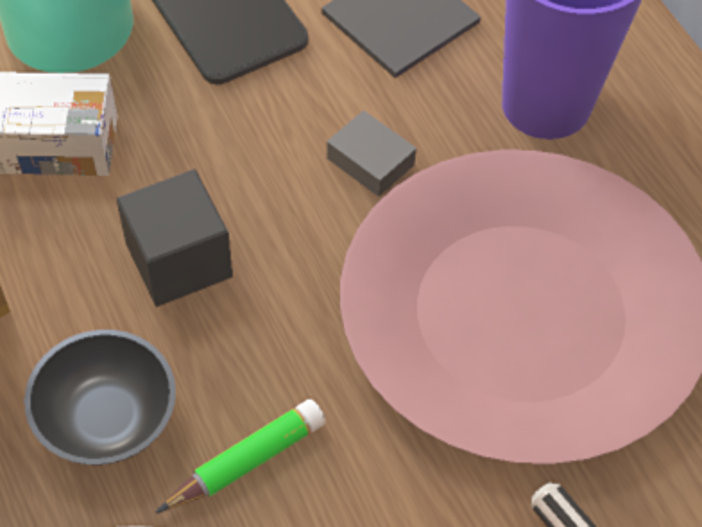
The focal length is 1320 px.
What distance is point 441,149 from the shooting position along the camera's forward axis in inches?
31.14

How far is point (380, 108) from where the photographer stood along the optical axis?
2.649ft

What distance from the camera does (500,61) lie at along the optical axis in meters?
0.829

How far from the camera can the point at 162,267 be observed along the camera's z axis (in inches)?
27.46

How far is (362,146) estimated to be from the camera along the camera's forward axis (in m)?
0.771

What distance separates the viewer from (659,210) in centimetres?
74.6

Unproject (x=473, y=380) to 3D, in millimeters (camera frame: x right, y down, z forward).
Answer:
(64, 62, 701)

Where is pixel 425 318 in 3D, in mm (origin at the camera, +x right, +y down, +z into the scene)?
(40, 30, 722)

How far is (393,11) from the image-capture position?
2.766 ft

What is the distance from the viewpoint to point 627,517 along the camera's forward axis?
2.184 ft

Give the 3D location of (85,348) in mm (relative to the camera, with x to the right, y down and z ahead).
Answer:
(-141, 45, 691)

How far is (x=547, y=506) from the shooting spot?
2.132ft
